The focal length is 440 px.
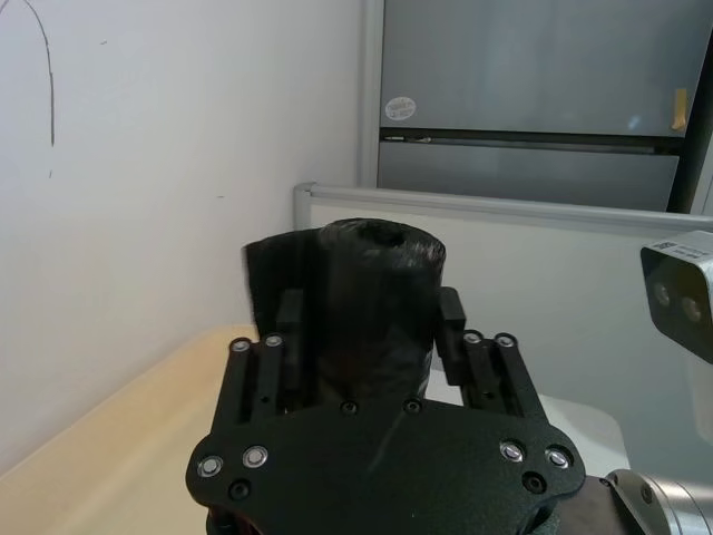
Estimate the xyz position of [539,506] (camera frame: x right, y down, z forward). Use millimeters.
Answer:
(41, 53, 97)

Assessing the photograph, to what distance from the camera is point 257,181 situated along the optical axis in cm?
71.8

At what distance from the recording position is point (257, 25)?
0.636 meters

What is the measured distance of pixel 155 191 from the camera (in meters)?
0.509

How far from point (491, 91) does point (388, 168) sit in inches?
11.80

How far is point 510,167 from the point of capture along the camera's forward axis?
40.55 inches

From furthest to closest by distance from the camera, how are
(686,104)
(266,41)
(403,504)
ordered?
(686,104)
(266,41)
(403,504)

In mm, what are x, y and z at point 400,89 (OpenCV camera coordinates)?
(110, -437, 1063)

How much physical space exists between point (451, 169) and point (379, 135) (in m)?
0.203

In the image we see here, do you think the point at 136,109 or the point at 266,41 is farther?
the point at 266,41

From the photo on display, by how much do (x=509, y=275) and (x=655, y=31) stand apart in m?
0.614

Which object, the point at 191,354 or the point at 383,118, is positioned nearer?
the point at 191,354

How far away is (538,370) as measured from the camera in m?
0.773

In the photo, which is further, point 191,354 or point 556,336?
point 556,336

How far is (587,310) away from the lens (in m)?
0.725

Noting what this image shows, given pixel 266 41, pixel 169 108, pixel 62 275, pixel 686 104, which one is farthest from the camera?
pixel 686 104

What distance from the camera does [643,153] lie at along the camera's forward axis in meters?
0.938

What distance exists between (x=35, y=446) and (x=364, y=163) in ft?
2.950

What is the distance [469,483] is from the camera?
10.0 centimetres

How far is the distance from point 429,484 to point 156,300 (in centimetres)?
51.1

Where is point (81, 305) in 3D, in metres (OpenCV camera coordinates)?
(-0.274, 0.037, 0.435)

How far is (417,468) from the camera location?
0.104 metres
